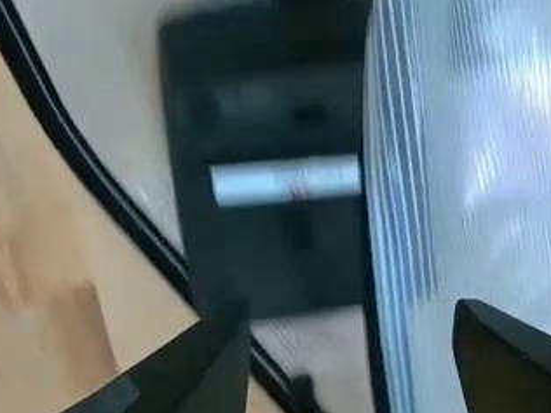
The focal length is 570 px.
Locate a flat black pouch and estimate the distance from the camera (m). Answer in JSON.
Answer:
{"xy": [272, 192], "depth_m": 0.265}

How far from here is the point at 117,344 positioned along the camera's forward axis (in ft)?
0.855

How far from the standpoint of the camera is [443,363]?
266 mm

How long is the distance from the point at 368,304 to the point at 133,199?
0.122 m

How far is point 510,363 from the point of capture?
81 mm

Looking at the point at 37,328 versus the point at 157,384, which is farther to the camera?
the point at 37,328

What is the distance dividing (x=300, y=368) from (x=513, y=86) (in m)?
0.175

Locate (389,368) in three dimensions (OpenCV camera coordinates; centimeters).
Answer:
(5.5, 7.7, 26.4)

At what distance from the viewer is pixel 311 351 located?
0.867 feet

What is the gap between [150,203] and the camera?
271 millimetres

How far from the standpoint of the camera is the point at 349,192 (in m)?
0.266

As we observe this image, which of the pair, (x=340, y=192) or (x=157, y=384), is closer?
(x=157, y=384)

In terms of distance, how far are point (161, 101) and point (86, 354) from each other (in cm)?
12.3

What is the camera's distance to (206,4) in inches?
11.26

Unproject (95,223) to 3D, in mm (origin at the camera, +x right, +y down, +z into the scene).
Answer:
(-84, 8, 268)

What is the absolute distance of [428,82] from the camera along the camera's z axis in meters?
0.274

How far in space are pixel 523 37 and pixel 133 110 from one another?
7.83 inches
